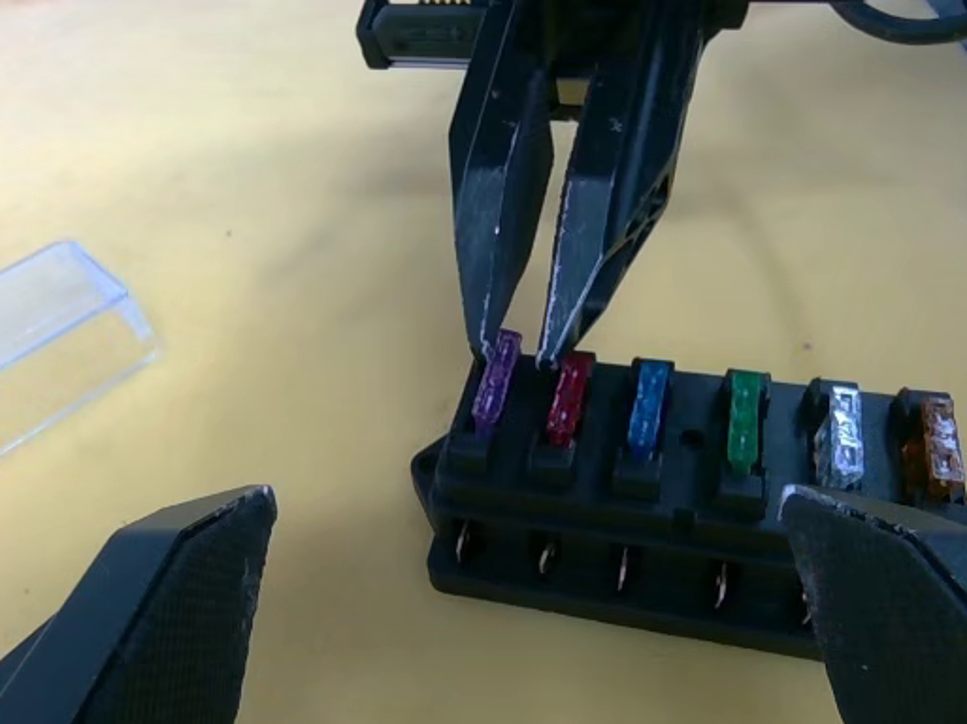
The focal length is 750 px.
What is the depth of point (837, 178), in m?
0.232
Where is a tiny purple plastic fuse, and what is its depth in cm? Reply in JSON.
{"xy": [496, 381], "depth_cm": 14.5}
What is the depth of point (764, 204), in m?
0.226
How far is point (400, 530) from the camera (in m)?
0.168
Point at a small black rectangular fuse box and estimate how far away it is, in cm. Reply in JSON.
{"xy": [668, 542], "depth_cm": 13.4}
